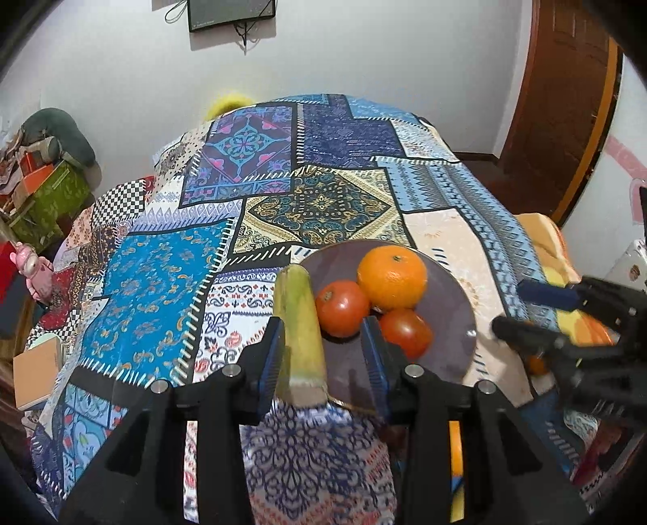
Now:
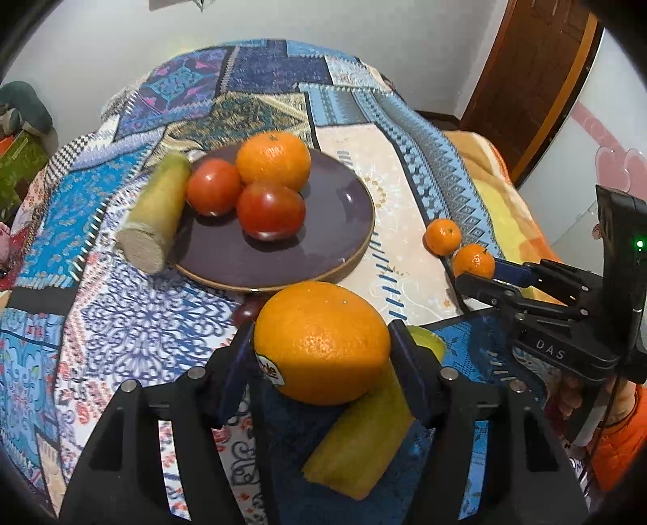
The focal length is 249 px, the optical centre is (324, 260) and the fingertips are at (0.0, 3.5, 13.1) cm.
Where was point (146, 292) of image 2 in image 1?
[282, 410]
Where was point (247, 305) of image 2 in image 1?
[392, 424]
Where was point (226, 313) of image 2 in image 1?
[370, 429]
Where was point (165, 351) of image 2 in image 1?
[319, 465]
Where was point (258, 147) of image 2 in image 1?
[386, 270]
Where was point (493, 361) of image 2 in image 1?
[549, 431]
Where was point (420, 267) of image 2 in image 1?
[506, 365]
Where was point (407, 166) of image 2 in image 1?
[492, 262]
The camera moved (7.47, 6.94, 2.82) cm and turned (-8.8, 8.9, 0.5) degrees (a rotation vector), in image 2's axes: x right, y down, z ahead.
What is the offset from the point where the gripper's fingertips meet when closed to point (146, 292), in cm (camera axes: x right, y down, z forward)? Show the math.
In image 1: (282, 410)
Lens distortion: too large to triangulate
Depth ≈ 15.1 cm
Right of the camera ≈ -13.4 cm
Down from the camera ≈ 2.4 cm
Offset = (right, down, depth) - fingertips = (-13.4, 2.4, 15.1) - (0.0, 3.5, 13.1) = (-13.4, -1.1, 2.0) cm
Would closing now pinch that exact spot? no
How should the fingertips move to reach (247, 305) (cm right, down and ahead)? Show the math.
In image 1: (392, 424)
Lens distortion: too large to triangulate
Depth ≈ 14.8 cm
Right of the camera ≈ -4.8 cm
Down from the camera ≈ 2.8 cm
Offset = (right, down, depth) - fingertips = (-4.8, 2.8, 14.8) - (0.0, 3.5, 13.1) = (-4.8, -0.7, 1.7) cm
Would closing now pinch that exact spot? no
